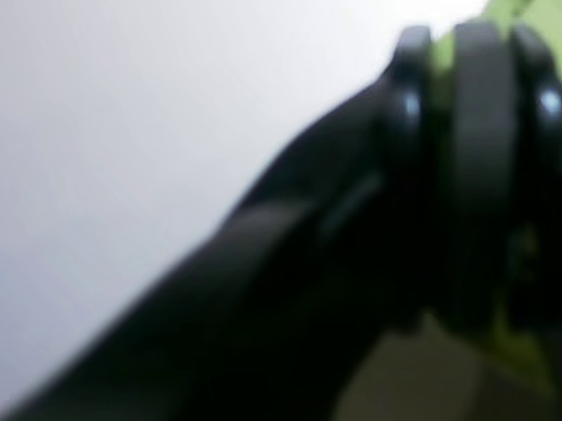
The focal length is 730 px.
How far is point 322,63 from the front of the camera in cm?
20.2

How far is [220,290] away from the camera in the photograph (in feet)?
0.234

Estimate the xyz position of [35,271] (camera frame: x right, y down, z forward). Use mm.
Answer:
(-58, 14, 202)

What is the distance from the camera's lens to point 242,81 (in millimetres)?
204

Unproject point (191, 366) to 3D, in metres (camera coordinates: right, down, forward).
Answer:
(-0.007, 0.012, 0.064)

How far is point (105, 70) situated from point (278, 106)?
48 millimetres

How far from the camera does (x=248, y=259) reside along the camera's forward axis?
0.075 m

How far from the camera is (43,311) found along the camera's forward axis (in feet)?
0.655

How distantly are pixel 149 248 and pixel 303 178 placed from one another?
118 millimetres

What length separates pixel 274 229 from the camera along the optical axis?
7.9 centimetres

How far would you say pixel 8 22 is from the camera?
0.709ft

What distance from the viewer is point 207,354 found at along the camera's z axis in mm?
65

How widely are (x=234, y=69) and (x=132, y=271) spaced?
5.8cm

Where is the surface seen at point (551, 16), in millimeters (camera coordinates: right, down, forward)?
(77, -55, 194)

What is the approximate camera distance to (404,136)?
0.095 meters

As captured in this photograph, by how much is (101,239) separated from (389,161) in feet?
0.403
